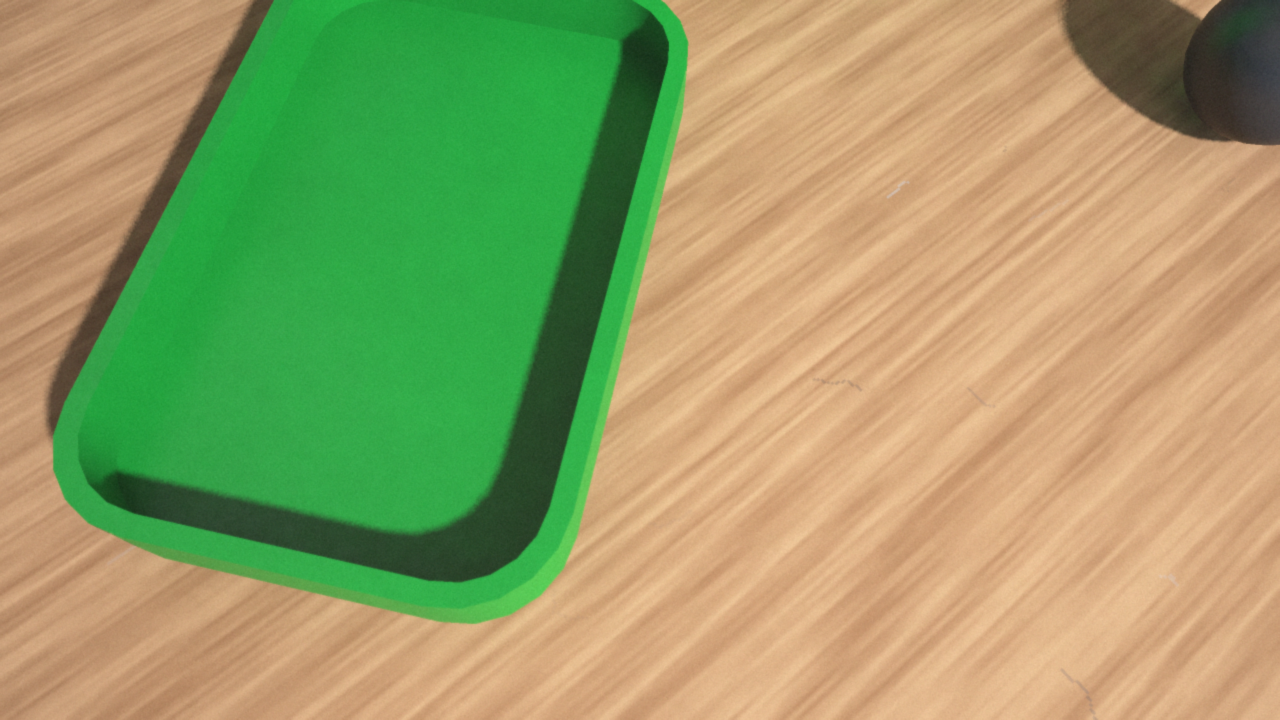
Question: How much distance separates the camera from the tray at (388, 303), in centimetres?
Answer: 22.1 cm

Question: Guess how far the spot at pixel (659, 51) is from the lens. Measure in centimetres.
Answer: 24.7 cm

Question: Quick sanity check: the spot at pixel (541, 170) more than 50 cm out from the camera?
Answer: no

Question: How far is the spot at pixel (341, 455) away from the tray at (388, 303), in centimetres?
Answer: 3.9 cm

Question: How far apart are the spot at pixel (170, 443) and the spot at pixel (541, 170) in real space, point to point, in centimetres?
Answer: 11.0 cm

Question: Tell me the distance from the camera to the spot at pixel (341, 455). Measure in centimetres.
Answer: 20.4 cm

